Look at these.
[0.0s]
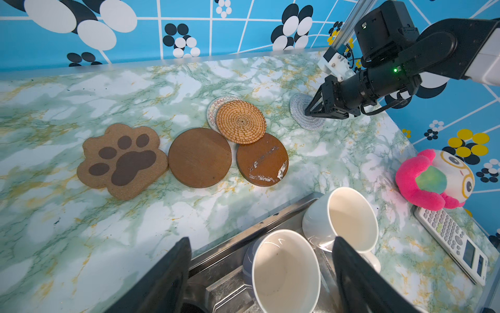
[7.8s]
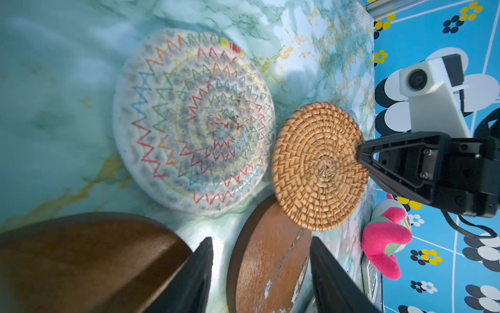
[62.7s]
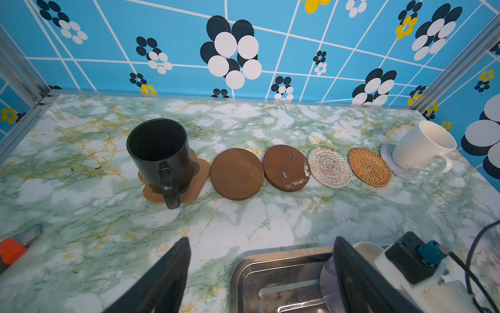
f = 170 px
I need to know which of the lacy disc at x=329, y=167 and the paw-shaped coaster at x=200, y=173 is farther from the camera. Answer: the lacy disc
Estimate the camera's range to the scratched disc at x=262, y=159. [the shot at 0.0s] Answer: about 35 cm
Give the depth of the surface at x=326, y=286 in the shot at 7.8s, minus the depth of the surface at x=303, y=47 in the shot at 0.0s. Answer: -56 cm
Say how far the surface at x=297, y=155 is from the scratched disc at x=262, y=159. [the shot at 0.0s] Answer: about 9 cm
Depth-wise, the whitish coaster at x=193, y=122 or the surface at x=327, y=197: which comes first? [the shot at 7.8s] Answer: the whitish coaster at x=193, y=122
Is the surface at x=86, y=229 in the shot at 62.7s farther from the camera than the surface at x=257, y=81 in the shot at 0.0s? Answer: no
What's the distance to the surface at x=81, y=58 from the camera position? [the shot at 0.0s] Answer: about 36 cm
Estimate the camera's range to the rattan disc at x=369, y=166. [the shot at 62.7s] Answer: about 44 cm
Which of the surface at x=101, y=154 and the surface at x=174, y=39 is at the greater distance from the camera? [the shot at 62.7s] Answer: the surface at x=174, y=39
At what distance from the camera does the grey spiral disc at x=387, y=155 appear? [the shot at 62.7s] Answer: about 47 cm
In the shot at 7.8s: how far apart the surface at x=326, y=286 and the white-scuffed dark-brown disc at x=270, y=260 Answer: about 9 cm
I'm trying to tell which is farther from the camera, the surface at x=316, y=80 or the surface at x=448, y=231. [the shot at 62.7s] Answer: the surface at x=316, y=80
